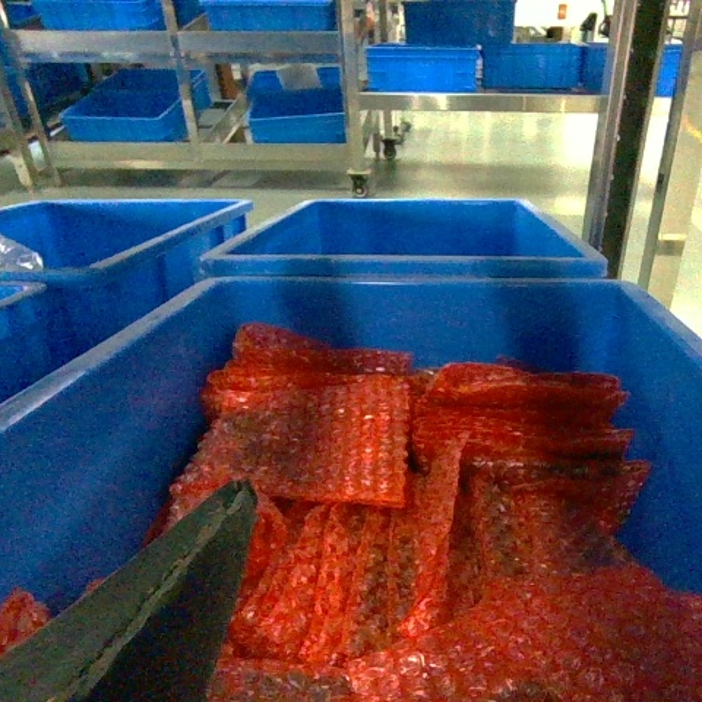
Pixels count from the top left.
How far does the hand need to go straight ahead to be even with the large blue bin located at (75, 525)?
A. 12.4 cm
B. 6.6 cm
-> A.
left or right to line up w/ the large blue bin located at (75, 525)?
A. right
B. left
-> B.
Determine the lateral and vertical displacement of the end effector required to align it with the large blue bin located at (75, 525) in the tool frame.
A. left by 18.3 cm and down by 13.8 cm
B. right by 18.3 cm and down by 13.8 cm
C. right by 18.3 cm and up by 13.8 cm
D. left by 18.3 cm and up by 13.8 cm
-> A.
